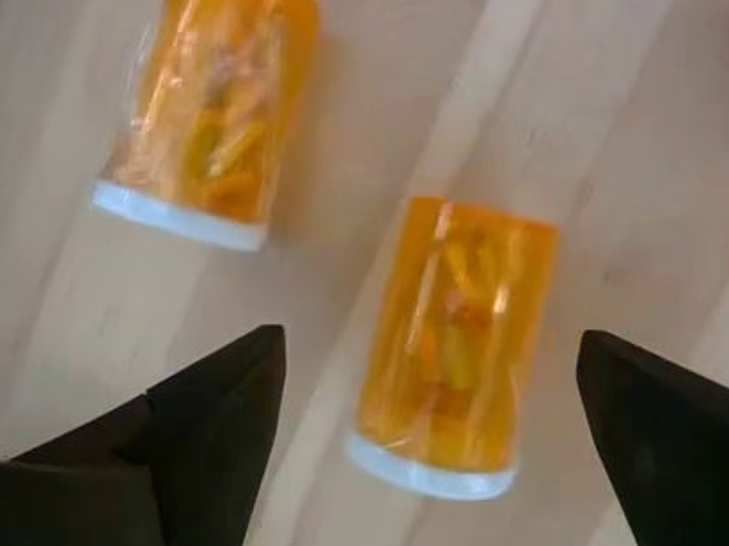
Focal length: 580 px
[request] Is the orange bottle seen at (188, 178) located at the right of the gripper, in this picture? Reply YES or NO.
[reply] NO.
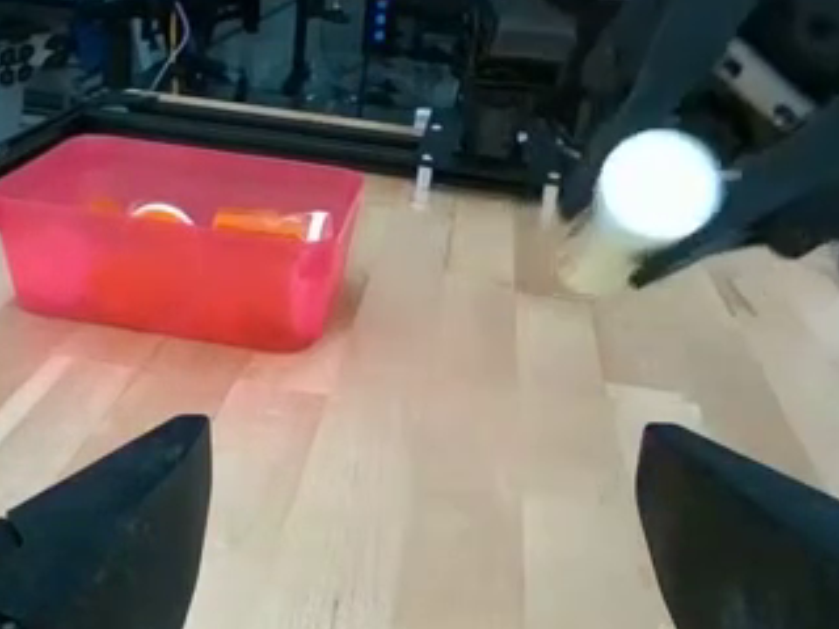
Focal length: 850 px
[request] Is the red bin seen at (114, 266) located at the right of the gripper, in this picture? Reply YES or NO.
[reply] NO.
